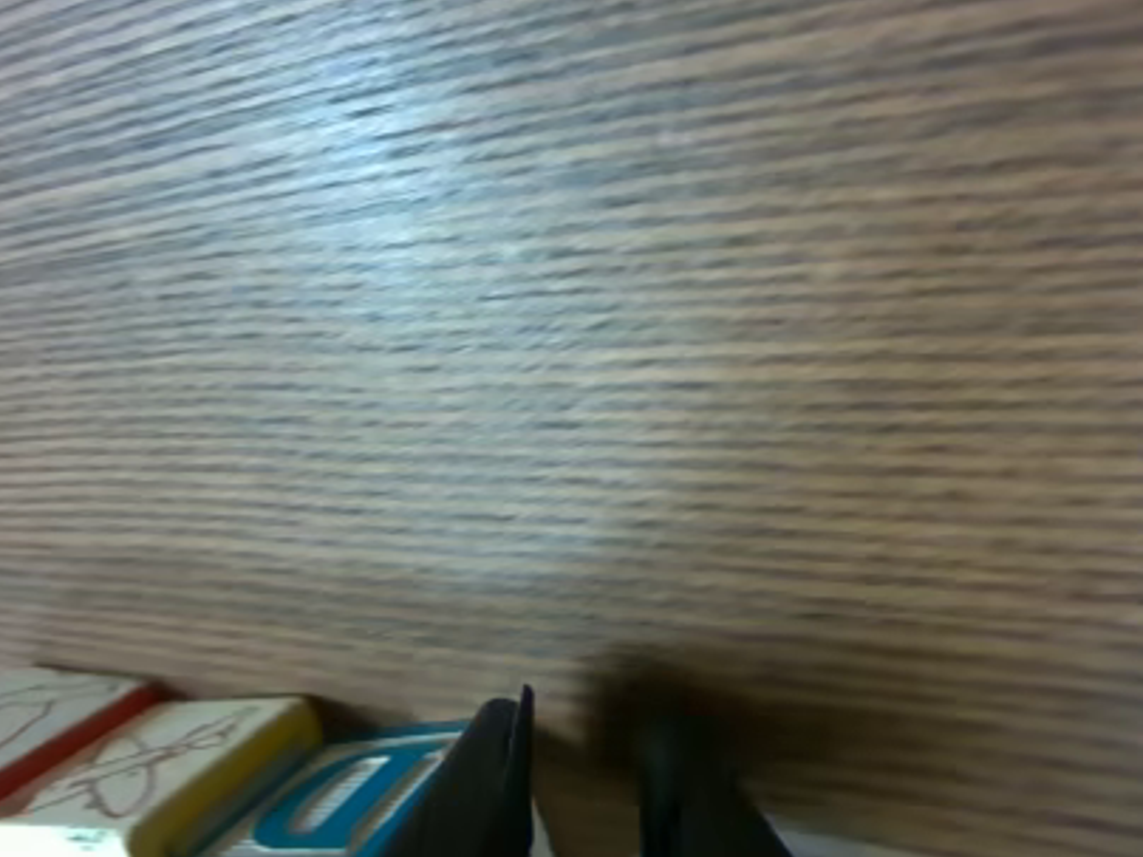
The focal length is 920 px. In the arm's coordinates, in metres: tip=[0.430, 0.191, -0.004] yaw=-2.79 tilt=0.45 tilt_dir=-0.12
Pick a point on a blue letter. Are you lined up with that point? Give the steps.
Blue letter: at (335, 813)
Where the gripper would land: (610, 709)
Offset right in the image ≈ -0.026 m
Offset up in the image ≈ -0.011 m
Image right, in the arm's axes = (cos(yaw), sin(yaw)) = (cos(-2.79), sin(-2.79)) = (-0.939, -0.344)
Image up, in the arm's axes = (-sin(yaw), cos(yaw)) = (0.344, -0.939)
Move = offset right · image right + offset up · image up = -0.026 · (-0.939, -0.344) + (-0.011) · (0.344, -0.939) = (0.021, 0.019) m
Target = tip + move = (0.430, 0.191) + (0.021, 0.019) = (0.451, 0.210) m
Distance to move = √(0.021² + 0.019²) = 0.028 m
Lined up (within 0.02 m)? 0.028 ≥ 0.02, so no
